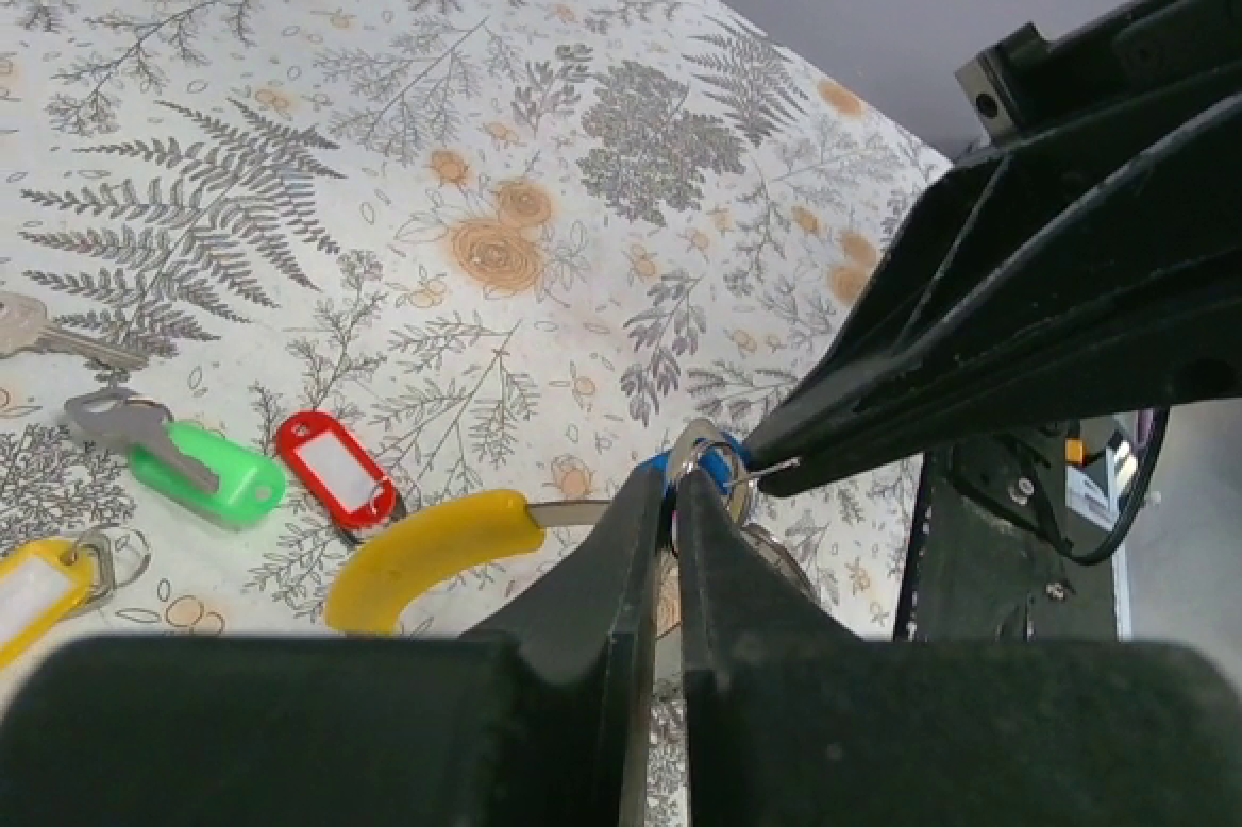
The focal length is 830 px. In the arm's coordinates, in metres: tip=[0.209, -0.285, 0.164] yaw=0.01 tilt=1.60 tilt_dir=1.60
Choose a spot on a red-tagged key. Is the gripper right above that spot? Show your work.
Red-tagged key: at (320, 449)
Spot straight below the gripper: (454, 736)
Offset right in the picture ≈ -0.064 m
Offset up in the picture ≈ 0.084 m
Picture right, in the arm's axes = (cos(yaw), sin(yaw)) = (cos(0.01), sin(0.01)) = (1.000, 0.010)
Picture up, in the arm's axes = (-sin(yaw), cos(yaw)) = (-0.010, 1.000)
Move = offset right · picture right + offset up · picture up = -0.064 · (1.000, 0.010) + 0.084 · (-0.010, 1.000) = (-0.065, 0.083) m
Target = tip + move = (0.209, -0.285) + (-0.065, 0.083) = (0.144, -0.202) m
Distance to move = √((-0.065)² + 0.083²) = 0.105 m
Lined up (within 0.02 m)? 0.105 ≥ 0.02, so no
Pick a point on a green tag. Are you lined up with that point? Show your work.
Green tag: at (247, 492)
Spot straight below the gripper: (454, 736)
Offset right in the picture ≈ -0.079 m
Offset up in the picture ≈ 0.058 m
Picture right, in the arm's axes = (cos(yaw), sin(yaw)) = (cos(0.01), sin(0.01)) = (1.000, 0.010)
Picture up, in the arm's axes = (-sin(yaw), cos(yaw)) = (-0.010, 1.000)
Move = offset right · picture right + offset up · picture up = -0.079 · (1.000, 0.010) + 0.058 · (-0.010, 1.000) = (-0.080, 0.057) m
Target = tip + move = (0.209, -0.285) + (-0.080, 0.057) = (0.129, -0.228) m
Distance to move = √((-0.080)² + 0.057²) = 0.098 m
Lined up (within 0.02 m)? 0.098 ≥ 0.02, so no
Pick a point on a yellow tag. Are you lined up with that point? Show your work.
Yellow tag: at (45, 587)
Spot straight below the gripper: (454, 736)
Offset right in the picture ≈ -0.117 m
Offset up in the picture ≈ 0.019 m
Picture right, in the arm's axes = (cos(yaw), sin(yaw)) = (cos(0.01), sin(0.01)) = (1.000, 0.010)
Picture up, in the arm's axes = (-sin(yaw), cos(yaw)) = (-0.010, 1.000)
Move = offset right · picture right + offset up · picture up = -0.117 · (1.000, 0.010) + 0.019 · (-0.010, 1.000) = (-0.117, 0.018) m
Target = tip + move = (0.209, -0.285) + (-0.117, 0.018) = (0.092, -0.267) m
Distance to move = √((-0.117)² + 0.018²) = 0.118 m
Lined up (within 0.02 m)? 0.118 ≥ 0.02, so no
